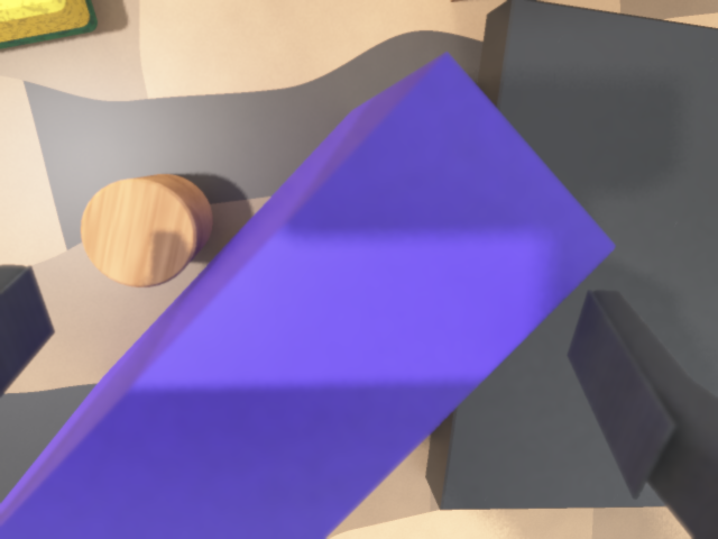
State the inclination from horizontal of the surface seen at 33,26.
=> 90 deg
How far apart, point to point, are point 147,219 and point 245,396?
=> 0.08 meters
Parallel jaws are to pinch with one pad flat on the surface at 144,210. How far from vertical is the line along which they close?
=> 0 deg
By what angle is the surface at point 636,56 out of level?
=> 0 deg
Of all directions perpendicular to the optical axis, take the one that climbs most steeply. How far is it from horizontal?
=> 15 deg
